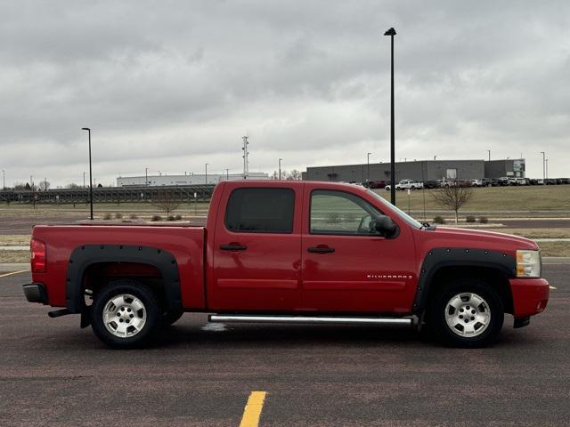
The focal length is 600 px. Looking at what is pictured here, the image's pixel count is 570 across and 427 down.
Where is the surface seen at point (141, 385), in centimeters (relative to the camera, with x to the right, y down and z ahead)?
(-135, 161, 559)

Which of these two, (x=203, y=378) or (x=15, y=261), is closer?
(x=203, y=378)

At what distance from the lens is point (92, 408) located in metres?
4.95

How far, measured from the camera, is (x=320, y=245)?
679cm

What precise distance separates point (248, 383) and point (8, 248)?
55.4ft

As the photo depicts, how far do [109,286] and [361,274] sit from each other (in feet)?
9.63

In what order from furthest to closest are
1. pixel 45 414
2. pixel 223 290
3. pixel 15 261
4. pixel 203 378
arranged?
pixel 15 261 > pixel 223 290 > pixel 203 378 > pixel 45 414

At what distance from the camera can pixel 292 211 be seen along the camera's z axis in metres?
6.95

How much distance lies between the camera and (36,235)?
691 cm

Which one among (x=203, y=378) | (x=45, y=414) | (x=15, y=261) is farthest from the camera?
(x=15, y=261)

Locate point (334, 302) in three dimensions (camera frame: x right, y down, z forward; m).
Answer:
(0.56, 1.02, 6.79)

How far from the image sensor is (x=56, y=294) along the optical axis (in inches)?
274

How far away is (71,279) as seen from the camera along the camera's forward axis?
690 centimetres

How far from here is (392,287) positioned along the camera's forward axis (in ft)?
22.1

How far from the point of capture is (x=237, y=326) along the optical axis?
333 inches

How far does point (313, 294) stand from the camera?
679 cm

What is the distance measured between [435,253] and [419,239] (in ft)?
0.74

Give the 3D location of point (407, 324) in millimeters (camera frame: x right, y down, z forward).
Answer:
(1388, 1256, 6762)

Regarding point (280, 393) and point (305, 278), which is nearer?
point (280, 393)

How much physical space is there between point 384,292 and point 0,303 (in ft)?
23.2

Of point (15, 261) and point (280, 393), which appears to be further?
point (15, 261)

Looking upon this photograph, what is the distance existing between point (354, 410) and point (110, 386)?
231 centimetres

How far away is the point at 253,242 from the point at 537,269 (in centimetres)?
330
